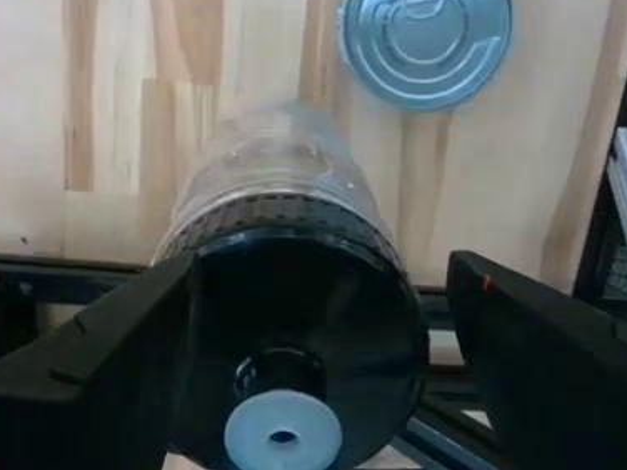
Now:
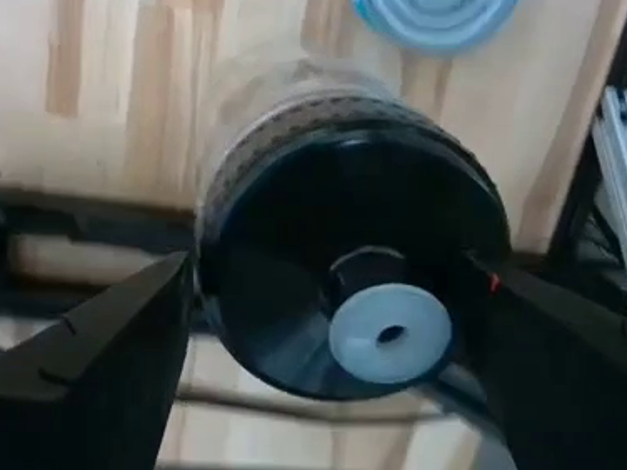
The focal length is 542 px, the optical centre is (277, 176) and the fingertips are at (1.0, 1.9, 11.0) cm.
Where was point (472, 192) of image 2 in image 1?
[389, 297]
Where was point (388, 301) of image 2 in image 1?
[277, 408]
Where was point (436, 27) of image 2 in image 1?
[426, 85]
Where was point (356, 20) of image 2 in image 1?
[349, 81]
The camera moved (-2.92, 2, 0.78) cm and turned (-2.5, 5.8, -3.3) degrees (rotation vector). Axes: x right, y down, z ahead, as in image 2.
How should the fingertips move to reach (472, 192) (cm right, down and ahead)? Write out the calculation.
In image 1: (389, 297)
Lens distortion: small
Without the rotation = (389, 297) rotated by (2.5, -5.8, 3.3) degrees = (326, 275)
Disparity in x = 326 − 472 = -146 px
Pixels from centre = 326 − 277 = 49 px
Depth = (focal length × move right − pixels from centre × move ahead) ÷ disparity = (542 × (-2.92) − 49 × 0.78) ÷ (-146) = (-1582.64 − 38.22) ÷ (-146) = -1620.86 ÷ (-146) = 11.1 cm
Right of the camera = (x − centre x) × depth ÷ focal length = (472 − 277) × 11.1 ÷ 542 = 4.0 cm
Down from the camera = (y − centre y) × depth ÷ focal length = (192 − 176) × 11.1 ÷ 542 = 0.3 cm
From the fingertips = (right, down, depth) − fingertips = (4.0, 0.3, 11.1) − (1.0, 1.9, 11.0) = (3.0, -1.6, 0.1) cm
Between the fingers? maybe
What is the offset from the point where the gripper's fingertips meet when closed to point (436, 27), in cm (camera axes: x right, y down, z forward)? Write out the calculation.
In image 1: (426, 85)
Lens distortion: small
Without the rotation = (426, 85) rotated by (2.5, -5.8, 3.3) degrees = (375, 70)
Disparity in x = 375 − 436 = -61 px
Pixels from centre = 375 − 277 = 98 px
Depth = (focal length × move right − pixels from centre × move ahead) ÷ disparity = (542 × (-2.92) − 98 × 0.78) ÷ (-61) = (-1582.64 − 76.44) ÷ (-61) = -1659.08 ÷ (-61) = 27.2 cm
Right of the camera = (x − centre x) × depth ÷ focal length = (436 − 277) × 27.2 ÷ 542 = 8.0 cm
Down from the camera = (y − centre y) × depth ÷ focal length = (27 − 176) × 27.2 ÷ 542 = -7.5 cm
From the fingertips = (right, down, depth) − fingertips = (8.0, -7.5, 27.2) − (1.0, 1.9, 11.0) = (7.0, -9.4, 16.2) cm
Between the fingers? no
